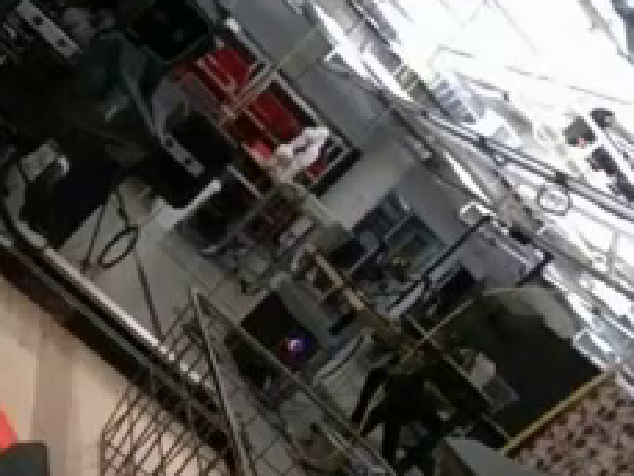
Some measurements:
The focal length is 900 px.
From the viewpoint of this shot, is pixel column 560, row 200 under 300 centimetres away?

No

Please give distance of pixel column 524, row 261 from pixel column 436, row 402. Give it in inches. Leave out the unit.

38.3

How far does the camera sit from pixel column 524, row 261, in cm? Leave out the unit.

468.0

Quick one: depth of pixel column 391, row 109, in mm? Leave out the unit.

4640

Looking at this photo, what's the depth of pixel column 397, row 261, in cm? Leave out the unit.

447.8

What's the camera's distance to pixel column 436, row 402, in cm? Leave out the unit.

409.7

